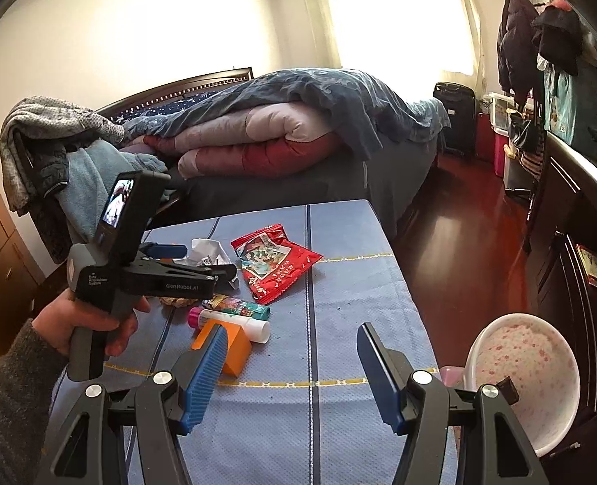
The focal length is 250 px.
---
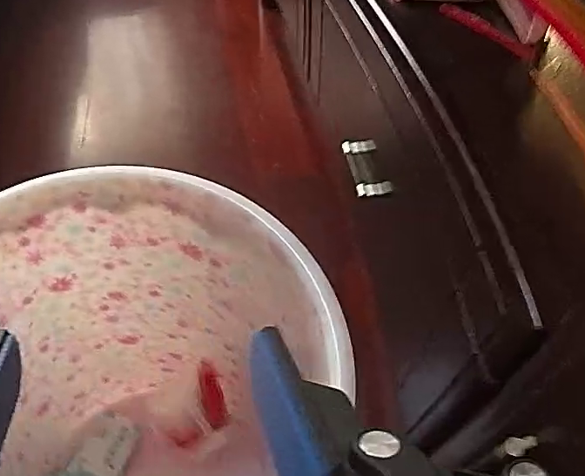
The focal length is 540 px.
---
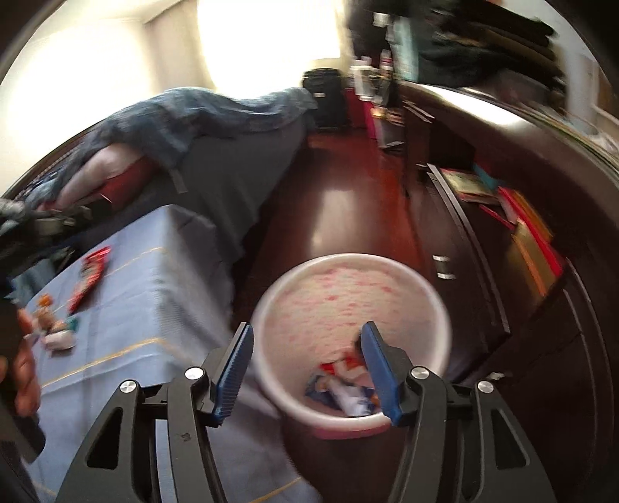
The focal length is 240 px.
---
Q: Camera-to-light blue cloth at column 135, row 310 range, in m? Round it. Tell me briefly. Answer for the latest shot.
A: 0.20 m.
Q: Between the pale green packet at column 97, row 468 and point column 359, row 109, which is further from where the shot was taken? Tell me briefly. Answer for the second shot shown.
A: Point column 359, row 109, by depth.
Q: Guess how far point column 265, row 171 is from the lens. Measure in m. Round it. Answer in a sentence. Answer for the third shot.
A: The camera is 1.03 m from point column 265, row 171.
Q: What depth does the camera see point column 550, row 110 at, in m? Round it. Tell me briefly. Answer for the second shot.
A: Roughly 0.42 m.
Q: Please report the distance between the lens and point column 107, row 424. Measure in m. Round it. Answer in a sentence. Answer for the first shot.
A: Its depth is about 0.04 m.
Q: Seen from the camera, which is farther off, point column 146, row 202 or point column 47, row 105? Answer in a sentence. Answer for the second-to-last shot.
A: It's point column 47, row 105.
